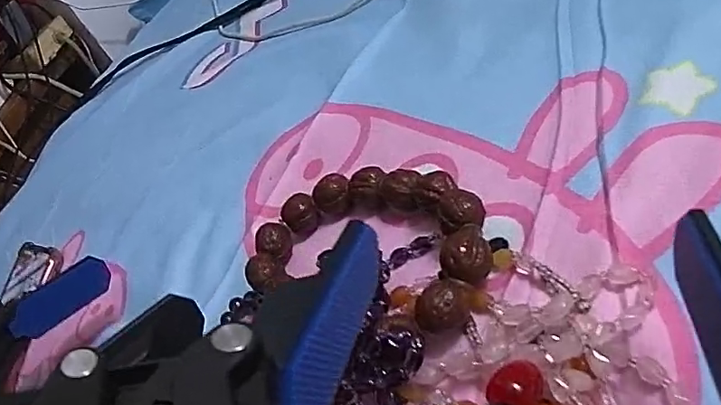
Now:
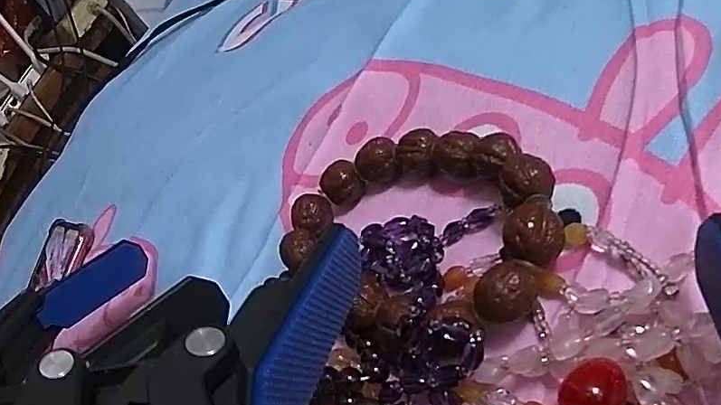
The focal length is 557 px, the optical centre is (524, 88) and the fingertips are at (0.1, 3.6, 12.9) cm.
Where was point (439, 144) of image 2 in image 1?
[386, 180]
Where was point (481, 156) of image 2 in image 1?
[422, 191]
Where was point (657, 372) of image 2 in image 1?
[570, 372]
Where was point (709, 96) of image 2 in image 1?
[623, 140]
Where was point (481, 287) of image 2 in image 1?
[421, 302]
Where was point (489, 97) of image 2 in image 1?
[431, 139]
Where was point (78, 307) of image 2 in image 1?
[48, 320]
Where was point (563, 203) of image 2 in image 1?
[493, 233]
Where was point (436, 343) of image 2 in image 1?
[383, 349]
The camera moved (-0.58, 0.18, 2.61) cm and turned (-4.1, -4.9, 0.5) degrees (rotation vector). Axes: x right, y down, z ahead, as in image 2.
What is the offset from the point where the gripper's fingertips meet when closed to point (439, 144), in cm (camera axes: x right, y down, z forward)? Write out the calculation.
Match in image 1: (386, 180)
Lens distortion: small
Corrected for the turn = (386, 180) rotated by (4.1, 4.9, -0.5) degrees = (437, 139)
Shift in y = 139 - 144 = -5 px, too small to triangulate
Estimated depth ≈ 18.0 cm
Right of the camera = (x - centre x) × depth / focal length = (439 - 524) × 18.0 / 557 = -2.7 cm
Down from the camera = (y - centre y) × depth / focal length = (144 - 88) × 18.0 / 557 = 1.8 cm
From the fingertips = (right, down, depth) - fingertips = (-2.7, 1.8, 18.0) - (0.1, 3.6, 12.9) = (-2.8, -1.8, 5.1) cm
Between the fingers? no
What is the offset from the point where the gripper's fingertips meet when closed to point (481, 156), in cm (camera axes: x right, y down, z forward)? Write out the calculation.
Match in image 1: (422, 191)
Lens distortion: small
Corrected for the turn = (422, 191) rotated by (4.1, 4.9, -0.5) degrees = (472, 150)
Shift in x = 472 - 481 = -9 px, too small to triangulate
Estimated depth ≈ 16.8 cm
Right of the camera = (x - centre x) × depth / focal length = (481 - 524) × 16.8 / 557 = -1.3 cm
Down from the camera = (y - centre y) × depth / focal length = (156 - 88) × 16.8 / 557 = 2.1 cm
From the fingertips = (right, down, depth) - fingertips = (-1.3, 2.1, 16.8) - (0.1, 3.6, 12.9) = (-1.4, -1.5, 3.9) cm
Between the fingers? no
